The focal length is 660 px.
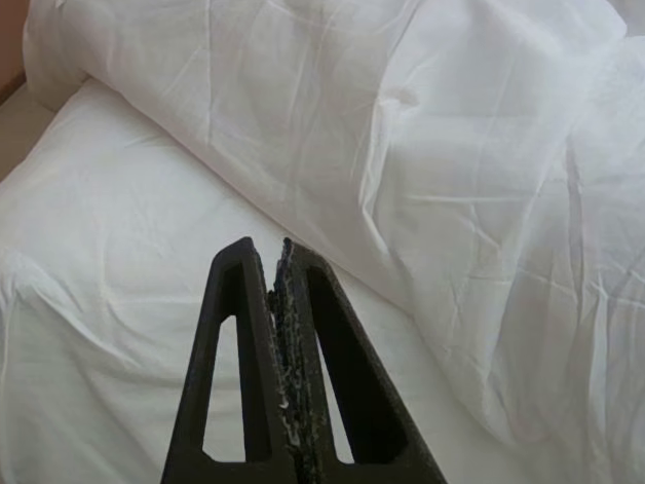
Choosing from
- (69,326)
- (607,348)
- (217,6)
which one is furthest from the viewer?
(217,6)

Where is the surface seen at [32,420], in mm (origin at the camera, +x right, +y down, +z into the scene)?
(-204, 125, 439)

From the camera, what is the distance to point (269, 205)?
434mm

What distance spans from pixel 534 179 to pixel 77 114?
1.336 ft

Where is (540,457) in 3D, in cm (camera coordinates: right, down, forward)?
(12.7, 12.8, 40.5)

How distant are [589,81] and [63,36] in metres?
0.501

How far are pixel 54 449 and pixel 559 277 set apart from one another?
1.141 feet

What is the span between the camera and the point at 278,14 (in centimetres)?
47.1

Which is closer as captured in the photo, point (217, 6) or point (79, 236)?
point (79, 236)

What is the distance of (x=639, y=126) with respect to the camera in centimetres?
36.2

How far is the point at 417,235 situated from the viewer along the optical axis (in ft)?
1.236

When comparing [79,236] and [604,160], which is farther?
[79,236]

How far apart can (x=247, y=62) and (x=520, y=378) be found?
0.895ft

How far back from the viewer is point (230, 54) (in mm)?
484

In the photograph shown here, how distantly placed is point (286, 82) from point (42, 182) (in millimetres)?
195

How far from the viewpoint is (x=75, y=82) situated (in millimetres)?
768

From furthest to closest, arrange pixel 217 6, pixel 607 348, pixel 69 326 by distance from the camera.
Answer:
pixel 217 6
pixel 69 326
pixel 607 348

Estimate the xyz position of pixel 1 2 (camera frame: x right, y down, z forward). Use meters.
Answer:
(-1.105, -0.827, 2.222)

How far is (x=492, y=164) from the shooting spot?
36.4cm

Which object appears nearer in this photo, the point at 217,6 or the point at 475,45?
the point at 475,45

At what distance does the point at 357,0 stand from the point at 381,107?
0.093 metres

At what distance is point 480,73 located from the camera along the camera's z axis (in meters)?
0.387

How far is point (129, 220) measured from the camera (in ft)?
1.456
